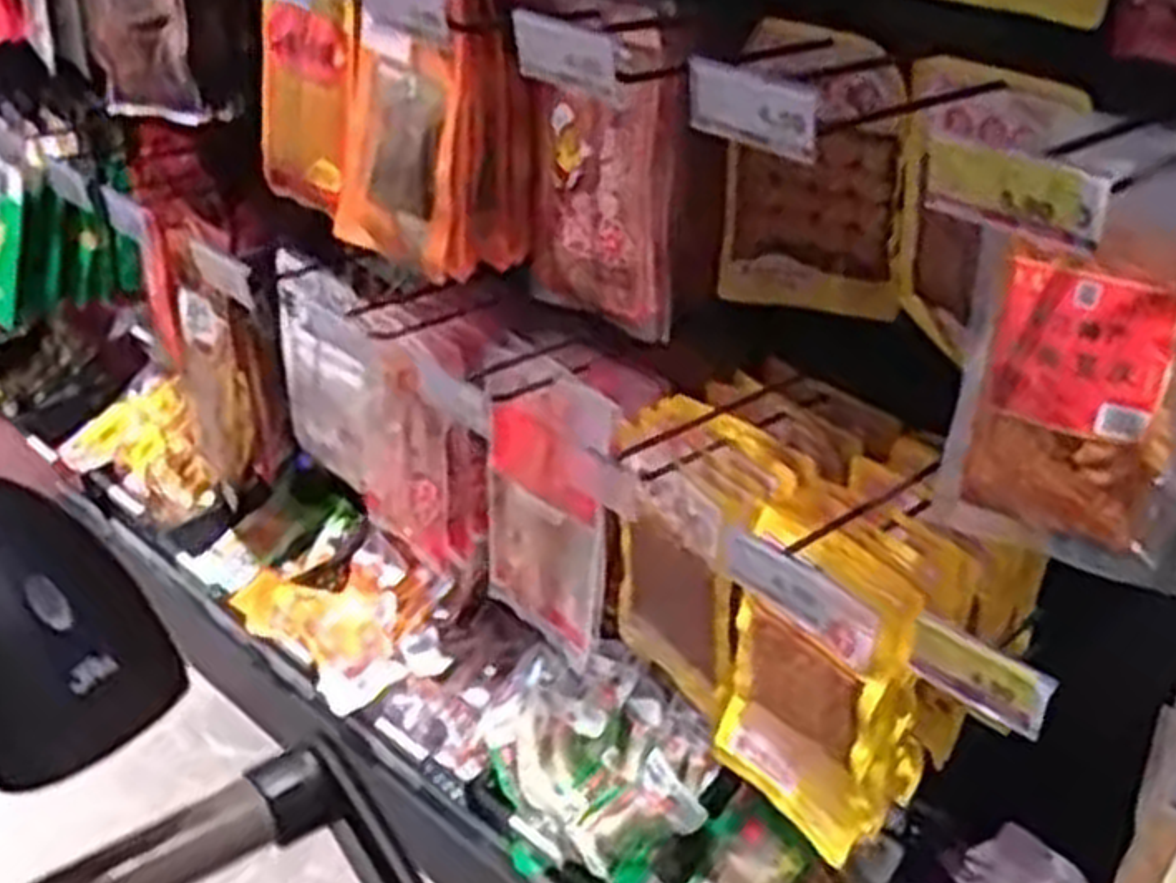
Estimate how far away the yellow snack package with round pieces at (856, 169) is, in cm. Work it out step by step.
Edge pixels: (832, 30), (809, 312)
True span ≈ 24.2 cm
Span in pixels = √((832 - 809)² + (312 - 30)²) = 283 px
Focal length ≈ 1300 px
Distance from the camera = focal length · true span / span in pixels = 1300 · 24.2 / 283 = 111.2 cm
